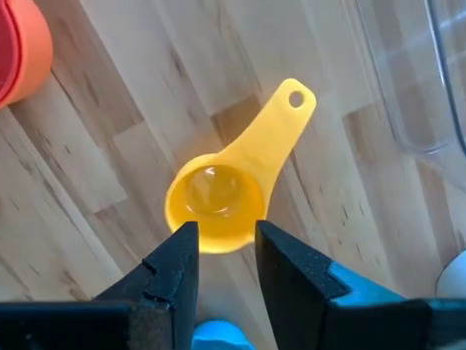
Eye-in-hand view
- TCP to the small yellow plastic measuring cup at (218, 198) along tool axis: 6 in.
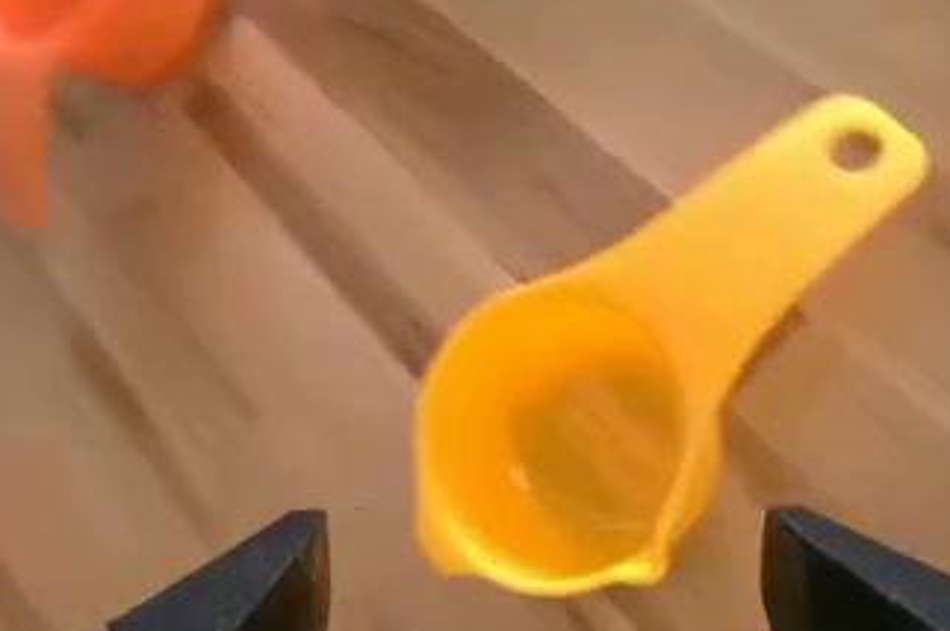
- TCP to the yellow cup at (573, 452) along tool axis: 6 in.
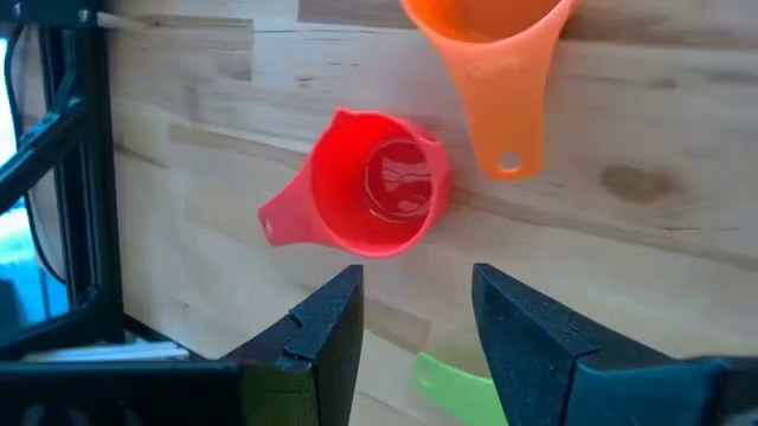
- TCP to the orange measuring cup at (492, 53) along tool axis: 3 in.
